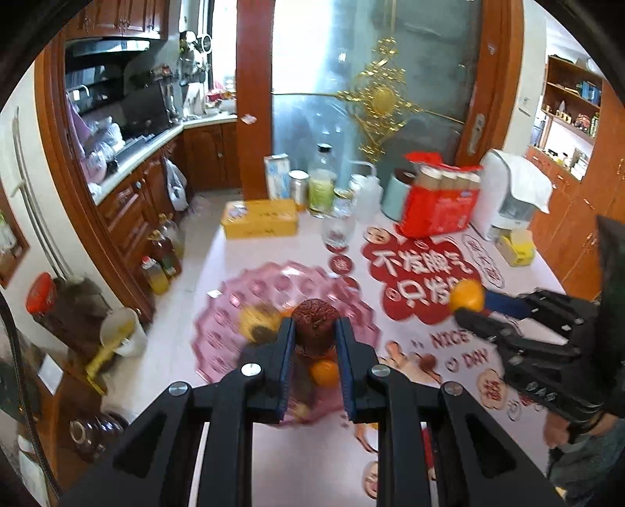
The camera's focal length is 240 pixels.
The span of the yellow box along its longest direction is 8in.
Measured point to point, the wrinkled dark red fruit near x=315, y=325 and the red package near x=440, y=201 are 23in apart.
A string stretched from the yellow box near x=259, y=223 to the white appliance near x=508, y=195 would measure 28in.
